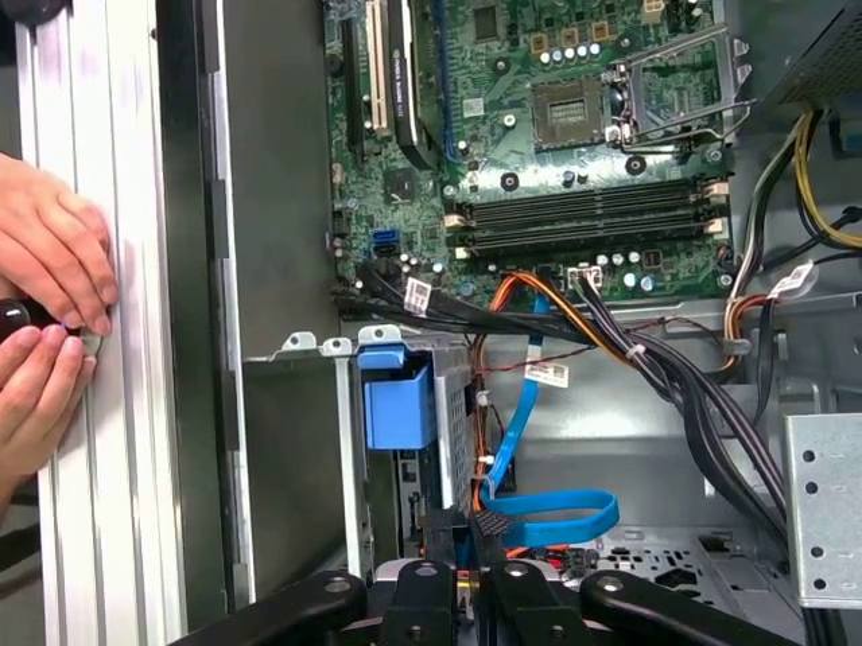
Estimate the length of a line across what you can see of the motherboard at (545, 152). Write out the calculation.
Physical size ≈ 25.2 cm
Edges: (332, 152), (730, 152)
Size in the image = 730 - 332 = 398 px
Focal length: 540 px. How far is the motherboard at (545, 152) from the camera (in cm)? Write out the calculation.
Distance from the camera = focal length × physical size / size in the image = 540 × 25.2 / 398 = 34.2 cm
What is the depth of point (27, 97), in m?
0.46
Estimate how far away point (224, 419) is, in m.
0.21
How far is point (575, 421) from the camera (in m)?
0.35
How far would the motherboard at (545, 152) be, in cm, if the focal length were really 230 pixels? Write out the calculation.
Distance from the camera = focal length × physical size / size in the image = 230 × 25.2 / 398 = 14.6 cm
